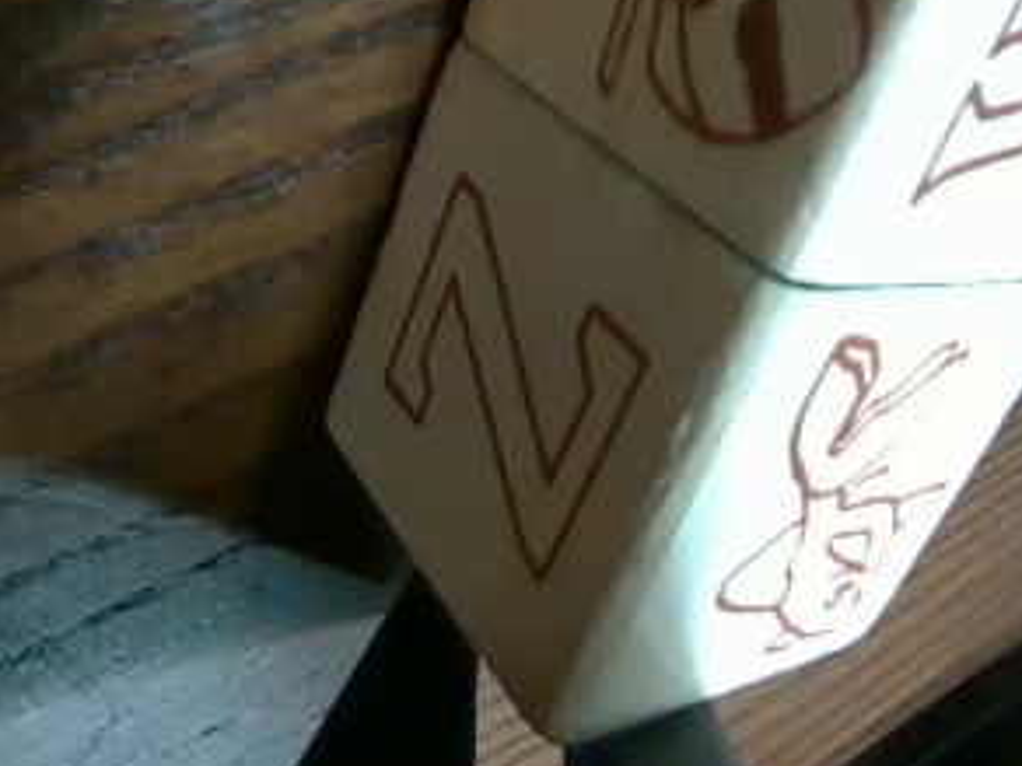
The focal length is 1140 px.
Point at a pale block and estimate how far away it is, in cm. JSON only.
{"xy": [663, 438], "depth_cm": 5.7}
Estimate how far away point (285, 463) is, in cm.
8.2
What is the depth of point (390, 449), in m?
0.074
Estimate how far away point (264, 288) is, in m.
0.072
